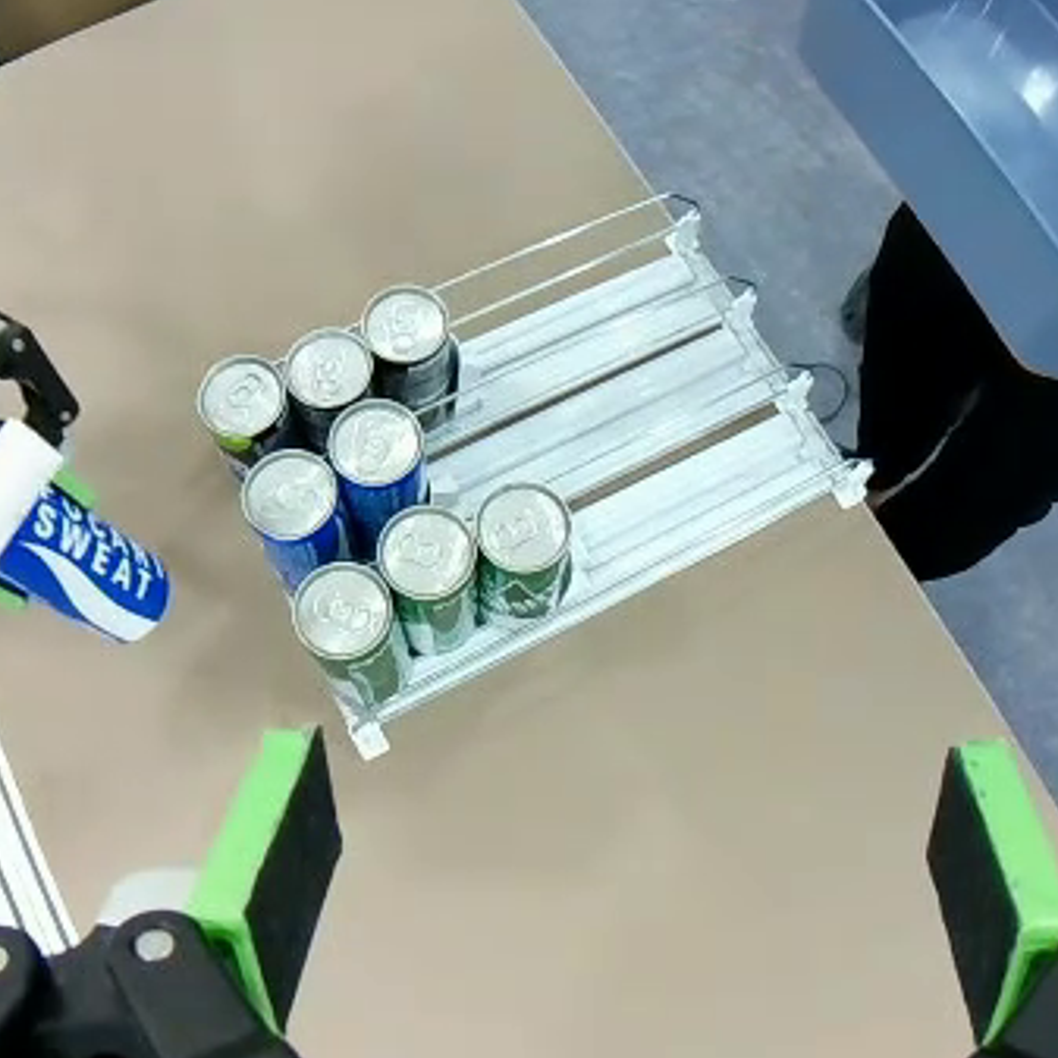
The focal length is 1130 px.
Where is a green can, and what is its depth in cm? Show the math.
Pixel: (522, 522)
Edges: (478, 554), (569, 554)
Size in pixels = 569 - 478 = 91 px
True size ≈ 4.8 cm
Depth = focal length × true size / size in pixels = 1130 × 4.8 / 91 = 59.6 cm
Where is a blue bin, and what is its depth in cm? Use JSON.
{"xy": [1050, 108], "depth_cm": 64.8}
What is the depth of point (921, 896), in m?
0.664
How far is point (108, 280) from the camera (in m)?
0.785
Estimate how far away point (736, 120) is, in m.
2.042
